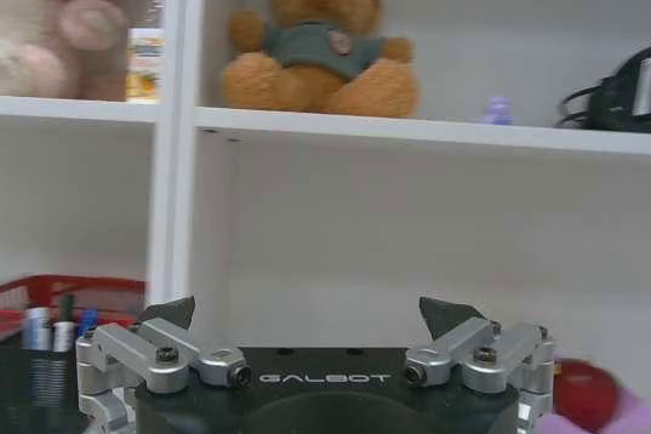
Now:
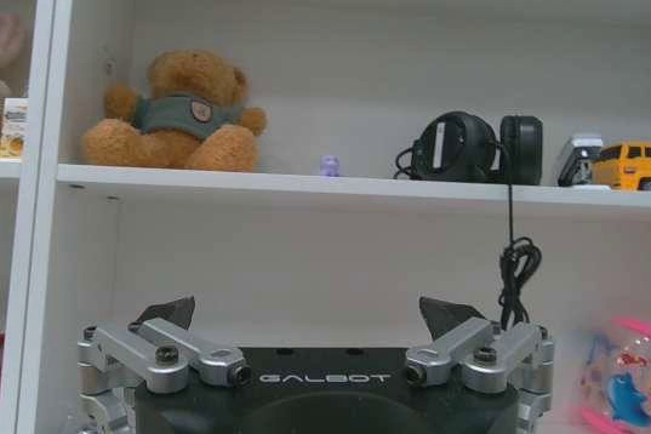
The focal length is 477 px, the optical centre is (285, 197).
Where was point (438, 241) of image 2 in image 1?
[596, 196]
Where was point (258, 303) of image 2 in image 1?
[385, 257]
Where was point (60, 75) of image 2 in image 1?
[196, 1]
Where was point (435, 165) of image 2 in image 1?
[640, 110]
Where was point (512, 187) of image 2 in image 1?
out of view
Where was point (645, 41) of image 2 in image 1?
out of view
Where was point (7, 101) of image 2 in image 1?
[133, 32]
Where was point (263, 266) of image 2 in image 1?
[392, 217]
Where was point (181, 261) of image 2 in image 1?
[302, 209]
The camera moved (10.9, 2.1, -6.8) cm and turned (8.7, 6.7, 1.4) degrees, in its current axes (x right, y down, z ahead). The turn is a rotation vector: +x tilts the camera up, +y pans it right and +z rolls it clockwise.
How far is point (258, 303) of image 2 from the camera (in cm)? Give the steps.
In image 1: (385, 257)
Lens distortion: small
With the camera's turn undone = (385, 257) rotated by (-8.7, -6.7, -1.4) degrees = (332, 329)
Disparity in x = 332 − 258 = 74 px
Pixels from centre = 332 − 285 = 47 px
Depth = (focal length × move right − pixels from centre × move ahead) ÷ disparity = (477 × 10.9 − 47 × (-6.8)) ÷ 74 = (5199.3 − (-319.6)) ÷ 74 = 5518.9 ÷ 74 = 74.6 cm
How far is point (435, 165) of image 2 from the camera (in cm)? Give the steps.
In image 1: (640, 110)
Lens distortion: small
With the camera's turn undone = (640, 110) rotated by (-8.7, -6.7, -1.4) degrees = (554, 180)
Disparity in x = 554 − 435 = 119 px
Pixels from centre = 554 − 285 = 269 px
Depth = (focal length × move right − pixels from centre × move ahead) ÷ disparity = (477 × 10.9 − 269 × (-6.8)) ÷ 119 = (5199.3 − (-1829.2)) ÷ 119 = 7028.5 ÷ 119 = 59.1 cm
